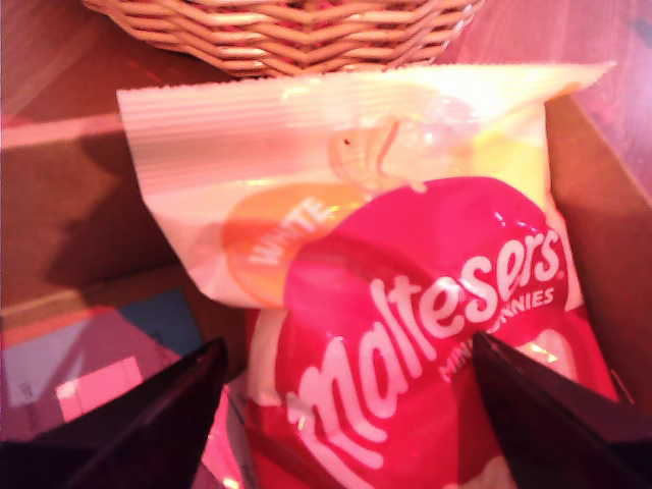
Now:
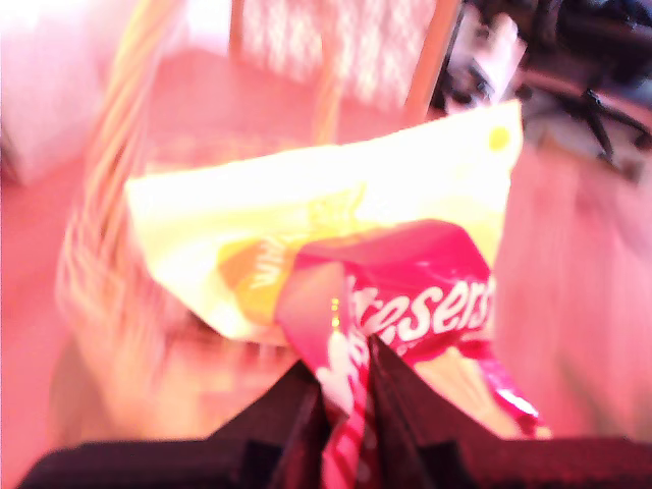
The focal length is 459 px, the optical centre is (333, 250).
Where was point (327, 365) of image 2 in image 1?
moved
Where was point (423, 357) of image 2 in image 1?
moved
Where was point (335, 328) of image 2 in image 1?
moved
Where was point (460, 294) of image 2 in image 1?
moved
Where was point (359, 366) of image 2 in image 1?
moved
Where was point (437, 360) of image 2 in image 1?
moved
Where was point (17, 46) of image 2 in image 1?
out of view
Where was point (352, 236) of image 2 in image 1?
moved
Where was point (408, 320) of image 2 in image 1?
moved
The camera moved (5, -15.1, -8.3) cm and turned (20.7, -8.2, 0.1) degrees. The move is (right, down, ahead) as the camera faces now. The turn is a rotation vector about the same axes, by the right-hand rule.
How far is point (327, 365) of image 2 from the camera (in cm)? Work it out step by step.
In image 1: it moved, so can't triangulate
Depth ≈ 9.3 cm
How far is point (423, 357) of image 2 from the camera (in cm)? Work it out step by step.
In image 1: it moved, so can't triangulate
Depth ≈ 12.6 cm
